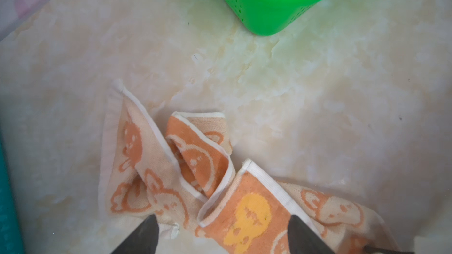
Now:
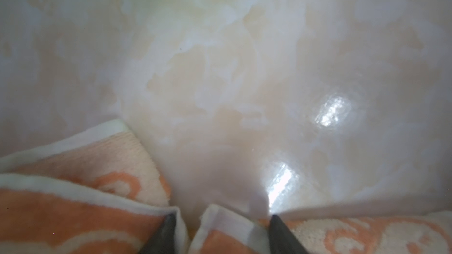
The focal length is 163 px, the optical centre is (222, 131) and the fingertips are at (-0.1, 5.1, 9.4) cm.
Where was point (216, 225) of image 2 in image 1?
[248, 169]
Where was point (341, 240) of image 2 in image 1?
[309, 193]
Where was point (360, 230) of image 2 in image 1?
[318, 192]
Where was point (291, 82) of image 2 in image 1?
[296, 123]
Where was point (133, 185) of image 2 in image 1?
[220, 138]
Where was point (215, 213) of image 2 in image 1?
[249, 163]
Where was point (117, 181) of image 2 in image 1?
[215, 135]
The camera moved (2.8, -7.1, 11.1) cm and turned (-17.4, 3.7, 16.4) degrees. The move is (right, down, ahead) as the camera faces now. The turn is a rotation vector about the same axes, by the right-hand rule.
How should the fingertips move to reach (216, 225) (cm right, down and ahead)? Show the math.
In image 1: (248, 169)
Lens distortion: small
Corrected for the turn = (248, 169) rotated by (17.4, -3.7, -16.4) degrees = (239, 112)
Parallax in y = 112 - 225 = -113 px
Pixels from centre = 112 - 131 = -19 px
Depth = (focal length * move down - pixels from centre * move ahead) / parallax = (163 * (-7.1) - (-19) * 11.1) / (-113) = (-1157.3 - (-210.9)) / (-113) = -946.4 / (-113) = 8.4 cm
Right of the camera ≈ -0.3 cm
Down from the camera ≈ 4.5 cm
From the fingertips = (right, down, depth) - fingertips = (-0.3, 4.5, 8.4) - (-0.1, 5.1, 9.4) = (-0.2, -0.6, -1.0) cm
If I closed now, would that point be between the fingertips? yes
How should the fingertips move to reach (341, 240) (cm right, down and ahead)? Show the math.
In image 1: (309, 193)
Lens distortion: small
Corrected for the turn = (309, 193) rotated by (17.4, -3.7, -16.4) degrees = (299, 117)
Parallax in y = 117 - 240 = -123 px
Pixels from centre = 117 - 131 = -14 px
Depth = (focal length * move down - pixels from centre * move ahead) / parallax = (163 * (-7.1) - (-14) * 11.1) / (-123) = (-1157.3 - (-155.4)) / (-123) = -1001.9 / (-123) = 8.1 cm
Right of the camera ≈ 6.0 cm
Down from the camera ≈ 5.1 cm
From the fingertips = (right, down, depth) - fingertips = (6.0, 5.1, 8.1) - (-0.1, 5.1, 9.4) = (6.1, 0.0, -1.3) cm
If I closed now, would that point be between the fingertips? no
